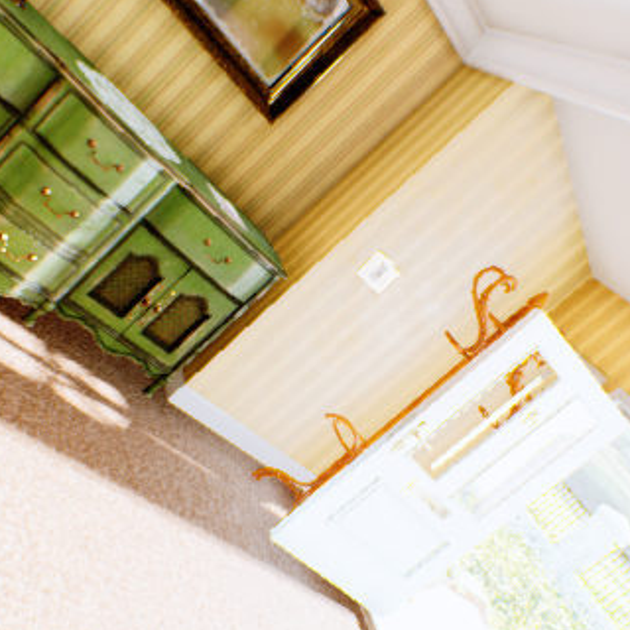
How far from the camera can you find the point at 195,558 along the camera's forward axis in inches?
124

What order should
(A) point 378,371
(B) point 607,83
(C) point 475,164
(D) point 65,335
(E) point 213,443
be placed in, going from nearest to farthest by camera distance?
1. (B) point 607,83
2. (D) point 65,335
3. (C) point 475,164
4. (E) point 213,443
5. (A) point 378,371

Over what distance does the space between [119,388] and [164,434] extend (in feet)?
1.27

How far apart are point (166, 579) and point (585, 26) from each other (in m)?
3.36

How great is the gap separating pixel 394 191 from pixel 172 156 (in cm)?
136

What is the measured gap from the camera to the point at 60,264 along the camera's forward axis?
3419 millimetres

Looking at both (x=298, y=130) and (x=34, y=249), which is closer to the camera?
(x=34, y=249)

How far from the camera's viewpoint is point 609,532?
606 inches

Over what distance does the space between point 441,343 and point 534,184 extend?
1292 mm

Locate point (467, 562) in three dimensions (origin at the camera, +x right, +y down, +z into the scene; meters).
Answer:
(1.98, 3.20, 7.87)

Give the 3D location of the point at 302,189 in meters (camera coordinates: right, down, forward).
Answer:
(-0.08, -0.87, 4.54)

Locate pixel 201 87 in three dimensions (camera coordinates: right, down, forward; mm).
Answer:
(-696, -1397, 4049)

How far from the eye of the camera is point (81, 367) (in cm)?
369

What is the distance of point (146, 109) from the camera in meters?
4.02

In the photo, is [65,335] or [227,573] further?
[65,335]

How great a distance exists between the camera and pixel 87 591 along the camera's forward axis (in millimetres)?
2423

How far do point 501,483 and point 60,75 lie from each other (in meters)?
3.50

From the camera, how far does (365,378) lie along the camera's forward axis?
15.3 ft

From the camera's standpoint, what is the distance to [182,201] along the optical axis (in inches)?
138

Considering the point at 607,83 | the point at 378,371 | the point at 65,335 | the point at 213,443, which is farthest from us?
the point at 378,371

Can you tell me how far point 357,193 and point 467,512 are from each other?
2233 millimetres

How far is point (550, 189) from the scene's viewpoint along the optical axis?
4.31m

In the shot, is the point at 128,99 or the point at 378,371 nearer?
the point at 128,99
